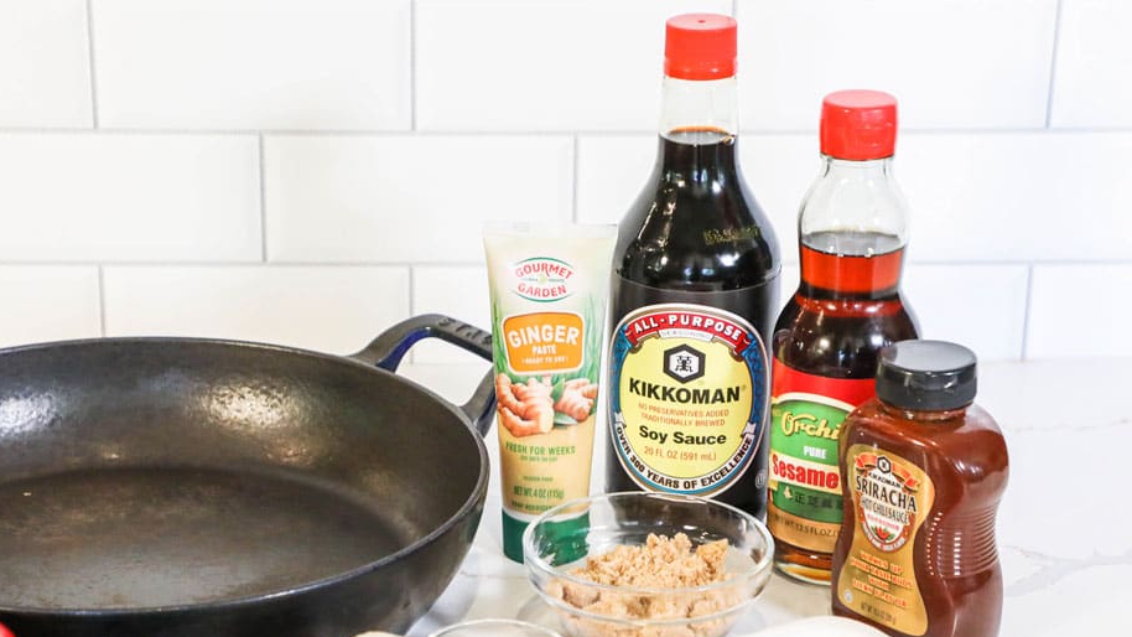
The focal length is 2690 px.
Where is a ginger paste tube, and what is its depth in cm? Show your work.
Pixel: (545, 362)
Edges: (522, 558), (551, 224)
Apparent size = √((551 - 522)² + (558 - 224)²) = 335 px
True size ≈ 14.7 cm
Depth = focal length · true size / apparent size = 2690 · 14.7 / 335 = 118.0 cm
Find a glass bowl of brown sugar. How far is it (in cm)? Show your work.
Pixel: (648, 569)
Edges: (525, 566), (769, 569)
Apparent size = √((769 - 525)² + (569 - 566)²) = 244 px
True size ≈ 10.5 cm
Depth = focal length · true size / apparent size = 2690 · 10.5 / 244 = 115.8 cm
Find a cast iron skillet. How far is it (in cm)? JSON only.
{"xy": [126, 500], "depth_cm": 123.5}
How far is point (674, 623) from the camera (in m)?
1.128
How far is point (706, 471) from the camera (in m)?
1.202
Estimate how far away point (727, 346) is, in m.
1.174
